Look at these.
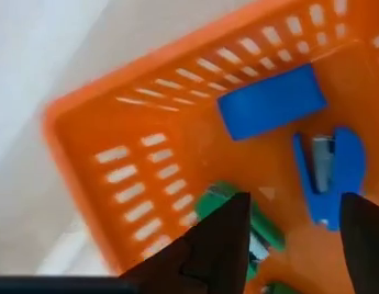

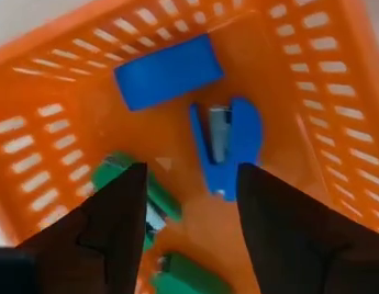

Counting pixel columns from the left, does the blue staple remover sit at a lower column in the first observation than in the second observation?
no

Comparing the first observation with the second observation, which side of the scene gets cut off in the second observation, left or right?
left

